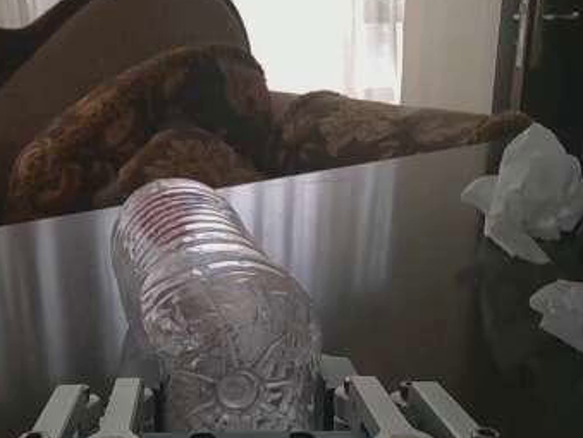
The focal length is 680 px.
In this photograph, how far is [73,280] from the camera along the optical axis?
336 mm

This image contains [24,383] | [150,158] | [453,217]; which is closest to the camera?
[24,383]

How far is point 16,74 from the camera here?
156.5 cm

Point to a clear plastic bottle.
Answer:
[208,306]

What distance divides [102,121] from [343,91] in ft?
5.894

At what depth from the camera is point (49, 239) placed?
0.402 m

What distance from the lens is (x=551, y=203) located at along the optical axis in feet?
1.314

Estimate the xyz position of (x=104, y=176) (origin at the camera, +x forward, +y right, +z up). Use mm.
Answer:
(1427, -408, 94)

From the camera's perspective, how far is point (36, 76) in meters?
1.575

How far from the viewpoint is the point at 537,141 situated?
0.387 meters

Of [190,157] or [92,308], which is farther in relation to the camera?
[190,157]

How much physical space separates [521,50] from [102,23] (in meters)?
1.280

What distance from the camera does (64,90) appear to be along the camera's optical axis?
158.1cm

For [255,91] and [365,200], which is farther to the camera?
[255,91]

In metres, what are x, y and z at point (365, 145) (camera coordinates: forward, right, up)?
(1.494, 0.153, 0.161)

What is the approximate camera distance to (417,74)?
2.537m

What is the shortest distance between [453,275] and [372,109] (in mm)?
1273

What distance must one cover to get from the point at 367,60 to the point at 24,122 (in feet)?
6.499
